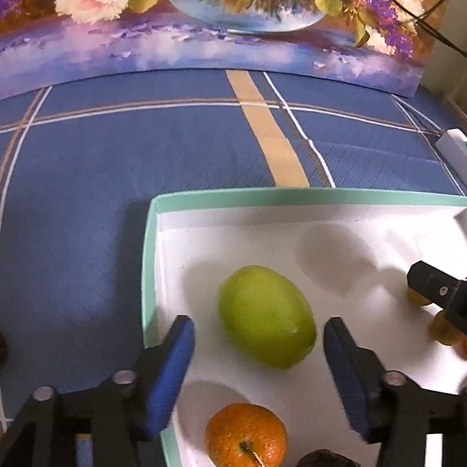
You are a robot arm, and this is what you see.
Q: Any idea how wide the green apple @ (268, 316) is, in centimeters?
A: 5.0 cm
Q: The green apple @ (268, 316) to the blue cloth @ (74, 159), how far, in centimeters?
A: 17.0 cm
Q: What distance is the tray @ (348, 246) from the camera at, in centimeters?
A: 18.8 cm
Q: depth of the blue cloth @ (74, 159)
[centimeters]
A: 17.0 cm
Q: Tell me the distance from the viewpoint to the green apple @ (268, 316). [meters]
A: 0.118 m
